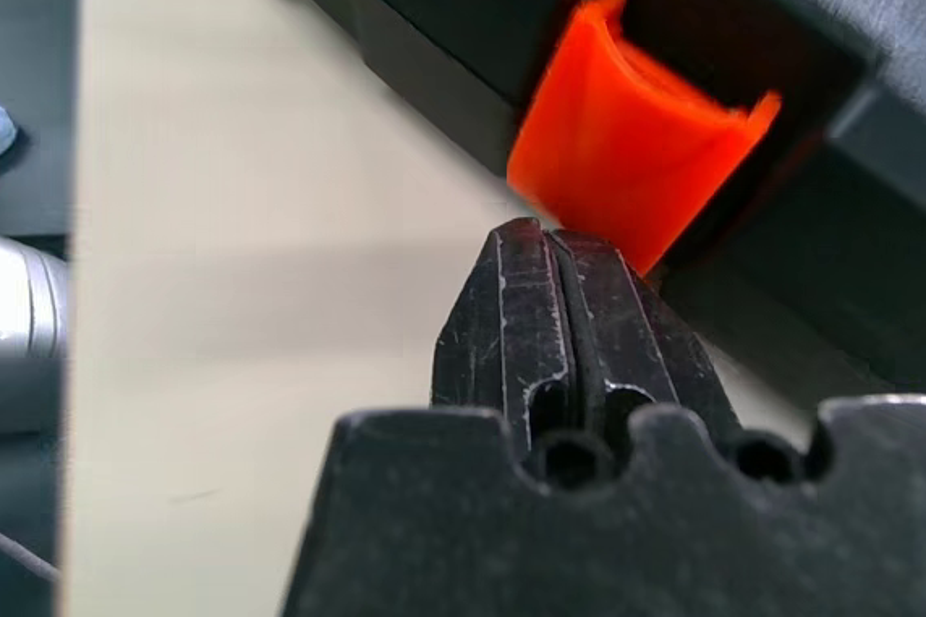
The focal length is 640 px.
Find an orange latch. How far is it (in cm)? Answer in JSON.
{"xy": [637, 146], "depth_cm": 7.7}
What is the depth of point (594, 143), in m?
0.081
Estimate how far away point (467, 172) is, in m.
0.135
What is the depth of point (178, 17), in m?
0.142
